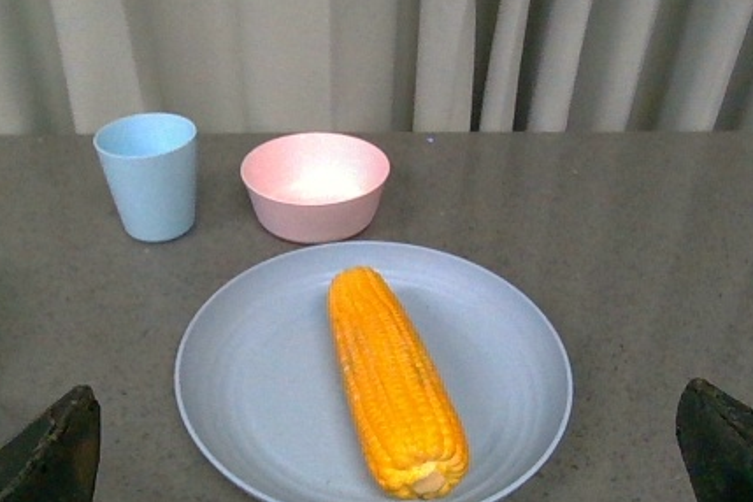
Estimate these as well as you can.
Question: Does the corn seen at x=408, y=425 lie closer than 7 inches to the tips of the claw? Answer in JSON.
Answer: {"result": false}

